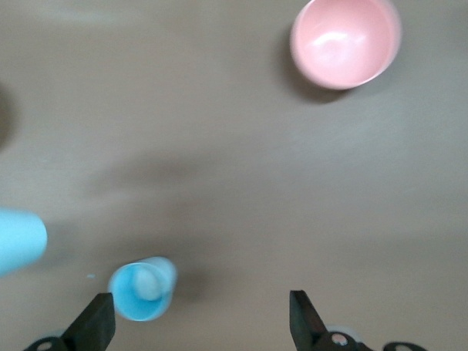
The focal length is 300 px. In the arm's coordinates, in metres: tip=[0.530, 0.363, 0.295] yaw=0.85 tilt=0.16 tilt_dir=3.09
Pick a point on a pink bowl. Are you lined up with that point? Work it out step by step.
Pink bowl: at (345, 42)
Going straight down, the gripper lands at: (234, 227)
Error right in the image ≈ 0.168 m
Error up in the image ≈ 0.270 m
Image right, in the arm's axes = (cos(yaw), sin(yaw)) = (cos(0.85), sin(0.85)) = (0.660, 0.751)
Image up, in the arm's axes = (-sin(yaw), cos(yaw)) = (-0.751, 0.660)
Move = error right · image right + error up · image up = 0.168 · (0.660, 0.751) + 0.270 · (-0.751, 0.660) = (-0.092, 0.304) m
Goal = tip + move = (0.530, 0.363) + (-0.092, 0.304) = (0.438, 0.667) m
Distance to move = √((-0.092)² + 0.304²) = 0.318 m
Lined up (within 0.02 m)? 0.318 ≥ 0.02, so no
